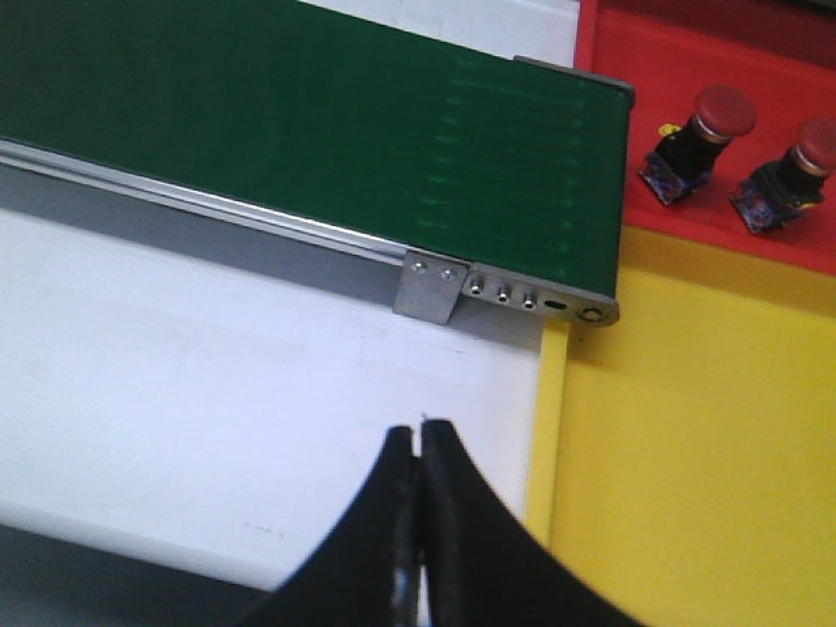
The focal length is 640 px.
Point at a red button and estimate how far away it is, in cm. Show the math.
Position in the image: (724, 107)
Edge pixels: (695, 111), (754, 111)
Size in the image = 754 − 695 = 59 px
Real size ≈ 3.5 cm
Depth = focal length × real size / size in the image = 640 × 3.5 / 59 = 38.0 cm
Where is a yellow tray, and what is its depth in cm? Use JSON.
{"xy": [683, 493], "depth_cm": 35.4}
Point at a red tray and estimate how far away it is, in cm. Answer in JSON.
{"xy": [767, 48], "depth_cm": 53.6}
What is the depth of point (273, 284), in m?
0.382
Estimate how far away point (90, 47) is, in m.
0.353
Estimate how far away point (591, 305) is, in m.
0.327
